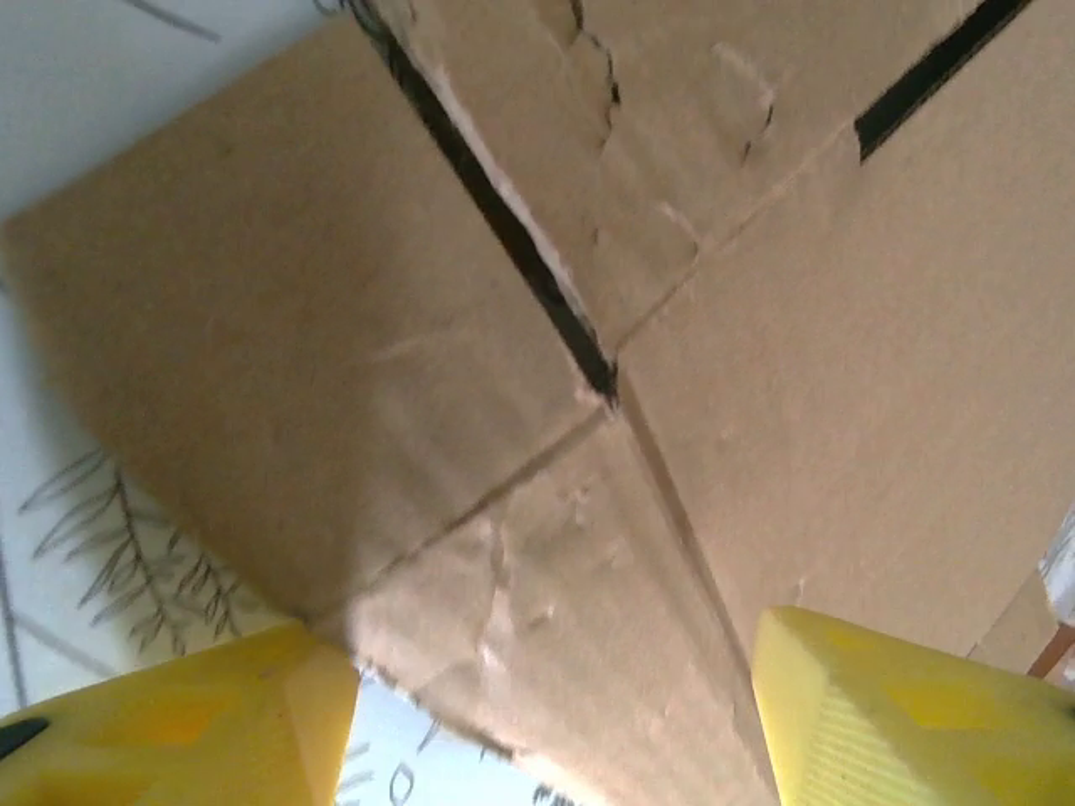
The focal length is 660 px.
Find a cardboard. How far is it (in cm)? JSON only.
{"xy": [286, 318], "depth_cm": 7.1}
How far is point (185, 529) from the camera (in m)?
0.08
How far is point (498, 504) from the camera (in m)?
0.09
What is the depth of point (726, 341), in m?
0.10
